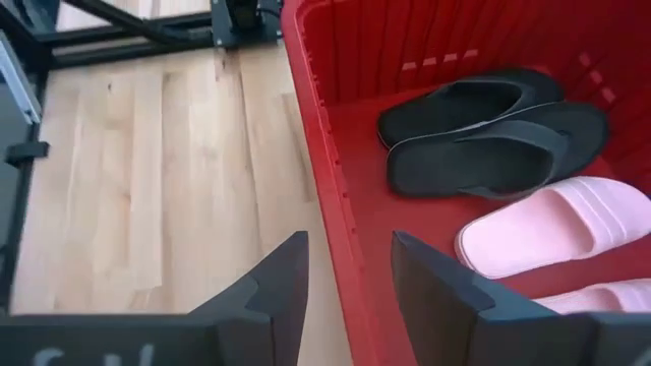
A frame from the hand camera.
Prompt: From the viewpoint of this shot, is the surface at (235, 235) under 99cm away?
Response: Yep.

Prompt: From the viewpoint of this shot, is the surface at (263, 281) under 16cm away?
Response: Yep.

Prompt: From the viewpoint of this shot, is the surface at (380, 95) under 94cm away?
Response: Yep.

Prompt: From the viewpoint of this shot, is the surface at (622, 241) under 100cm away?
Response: Yep.

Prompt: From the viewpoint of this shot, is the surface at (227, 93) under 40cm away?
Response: Nope.

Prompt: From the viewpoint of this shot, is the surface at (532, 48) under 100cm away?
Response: Yep.

